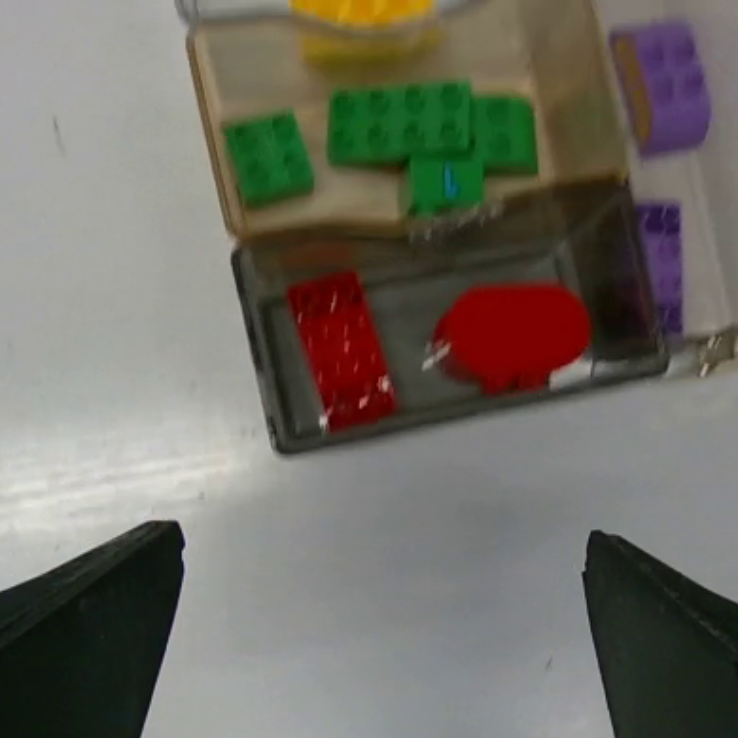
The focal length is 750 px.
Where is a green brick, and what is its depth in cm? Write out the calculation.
Pixel: (267, 150)
Opposite edges: (259, 119), (280, 200)
Size in pixels = √((280 - 259)² + (200 - 119)²) = 84 px
Actual size ≈ 3.4 cm
Distance = focal length × actual size / size in pixels = 750 × 3.4 / 84 = 30.4 cm
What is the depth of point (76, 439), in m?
0.320
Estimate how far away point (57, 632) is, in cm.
9.9
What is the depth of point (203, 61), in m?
0.274
